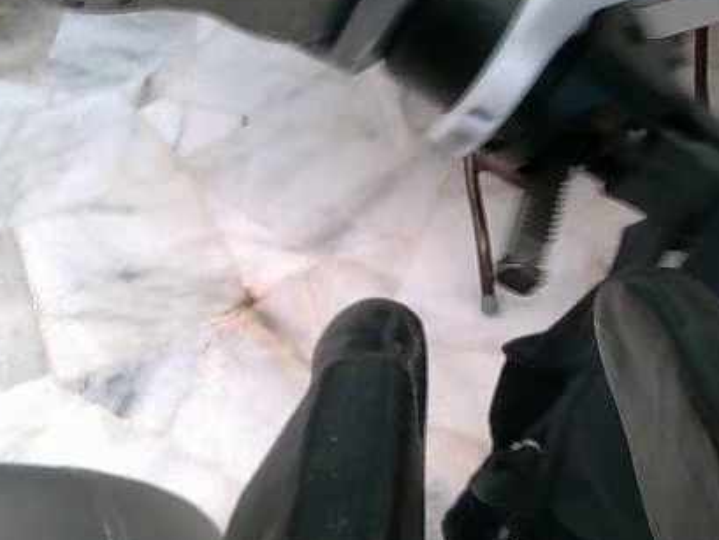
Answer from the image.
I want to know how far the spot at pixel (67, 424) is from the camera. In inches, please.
About 41.3 inches.
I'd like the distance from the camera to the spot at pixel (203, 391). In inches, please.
About 41.8 inches.
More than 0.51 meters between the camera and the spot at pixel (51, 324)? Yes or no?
Yes.
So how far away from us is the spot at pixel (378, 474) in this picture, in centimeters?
About 6.2 centimeters.
